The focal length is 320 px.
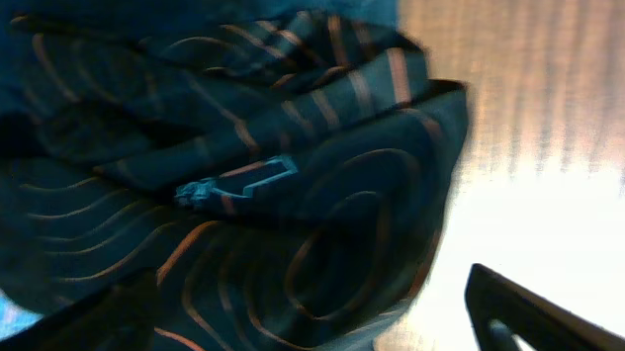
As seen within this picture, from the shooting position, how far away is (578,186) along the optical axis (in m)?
0.173

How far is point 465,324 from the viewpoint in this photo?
19.5 cm

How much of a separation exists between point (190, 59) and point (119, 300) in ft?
0.470

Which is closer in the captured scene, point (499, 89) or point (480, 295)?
point (480, 295)

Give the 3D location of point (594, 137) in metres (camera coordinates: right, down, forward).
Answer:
(0.149, -0.020, 0.169)

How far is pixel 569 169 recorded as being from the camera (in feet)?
0.569

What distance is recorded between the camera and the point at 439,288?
0.637ft

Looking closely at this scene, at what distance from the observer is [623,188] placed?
6.62 inches

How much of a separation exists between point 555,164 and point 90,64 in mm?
260

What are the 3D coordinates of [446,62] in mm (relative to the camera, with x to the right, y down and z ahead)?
(76, -64, 181)

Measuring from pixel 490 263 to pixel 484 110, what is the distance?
3.49 inches

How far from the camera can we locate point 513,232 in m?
0.183

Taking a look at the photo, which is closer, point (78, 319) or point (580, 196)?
point (78, 319)

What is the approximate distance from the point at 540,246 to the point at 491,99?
0.088 m

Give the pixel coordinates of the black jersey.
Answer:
[243, 196]

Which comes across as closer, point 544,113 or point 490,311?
point 490,311

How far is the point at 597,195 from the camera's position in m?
0.172

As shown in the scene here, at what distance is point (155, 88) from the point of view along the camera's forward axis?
17.1 centimetres
